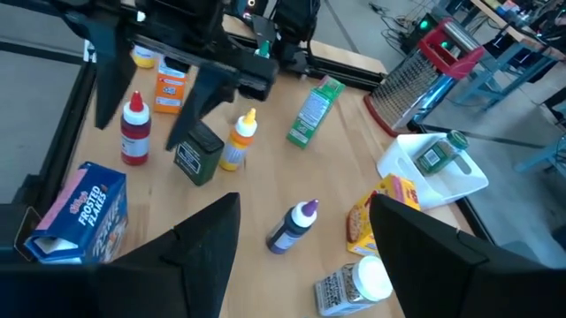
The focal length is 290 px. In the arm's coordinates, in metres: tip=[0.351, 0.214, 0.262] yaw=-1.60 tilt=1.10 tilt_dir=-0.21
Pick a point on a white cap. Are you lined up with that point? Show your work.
White cap: at (135, 114)
Spot straight below the gripper: below the image
Gap right in the image ≈ -0.127 m
Gap up in the image ≈ 0.197 m
Image right, in the arm's axes = (cos(yaw), sin(yaw)) = (cos(-1.60), sin(-1.60)) = (-0.029, -1.000)
Image up, in the arm's axes = (-sin(yaw), cos(yaw)) = (1.000, -0.029)
Move = gap right × image right + gap up × image up = -0.127 × (-0.029, -1.000) + 0.197 × (1.000, -0.029) = (0.201, 0.121) m
Target = tip + move = (0.351, 0.214) + (0.201, 0.121) = (0.552, 0.335) m
Length of the move = √(0.201² + 0.121²) = 0.235 m
Lined up (within 0.02 m)? 0.235 ≥ 0.02, so no
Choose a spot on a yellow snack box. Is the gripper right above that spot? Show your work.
Yellow snack box: at (360, 226)
Spot straight below the gripper: below the image
Gap right in the image ≈ 0.202 m
Gap up in the image ≈ 0.146 m
Image right, in the arm's axes = (cos(yaw), sin(yaw)) = (cos(-1.60), sin(-1.60)) = (-0.029, -1.000)
Image up, in the arm's axes = (-sin(yaw), cos(yaw)) = (1.000, -0.029)
Move = gap right × image right + gap up × image up = 0.202 × (-0.029, -1.000) + 0.146 × (1.000, -0.029) = (0.140, -0.206) m
Target = tip + move = (0.351, 0.214) + (0.140, -0.206) = (0.491, 0.008) m
Length of the move = √(0.140² + (-0.206)²) = 0.249 m
Lined up (within 0.02 m)? 0.249 ≥ 0.02, so no
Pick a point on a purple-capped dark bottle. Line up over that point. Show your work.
Purple-capped dark bottle: at (293, 224)
Spot straight below the gripper: below the image
Gap right in the image ≈ 0.076 m
Gap up in the image ≈ 0.106 m
Image right, in the arm's axes = (cos(yaw), sin(yaw)) = (cos(-1.60), sin(-1.60)) = (-0.029, -1.000)
Image up, in the arm's axes = (-sin(yaw), cos(yaw)) = (1.000, -0.029)
Move = gap right × image right + gap up × image up = 0.076 × (-0.029, -1.000) + 0.106 × (1.000, -0.029) = (0.104, -0.079) m
Target = tip + move = (0.351, 0.214) + (0.104, -0.079) = (0.455, 0.135) m
Length of the move = √(0.104² + (-0.079)²) = 0.131 m
Lined up before the move (within 0.02 m)? 0.131 ≥ 0.02, so no
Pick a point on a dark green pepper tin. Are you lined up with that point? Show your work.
Dark green pepper tin: at (199, 152)
Spot straight below the gripper: below the image
Gap right in the image ≈ -0.048 m
Gap up in the image ≈ 0.187 m
Image right, in the arm's axes = (cos(yaw), sin(yaw)) = (cos(-1.60), sin(-1.60)) = (-0.029, -1.000)
Image up, in the arm's axes = (-sin(yaw), cos(yaw)) = (1.000, -0.029)
Move = gap right × image right + gap up × image up = -0.048 × (-0.029, -1.000) + 0.187 × (1.000, -0.029) = (0.188, 0.043) m
Target = tip + move = (0.351, 0.214) + (0.188, 0.043) = (0.539, 0.257) m
Length of the move = √(0.188² + 0.043²) = 0.193 m
Lined up (within 0.02 m)? 0.193 ≥ 0.02, so no
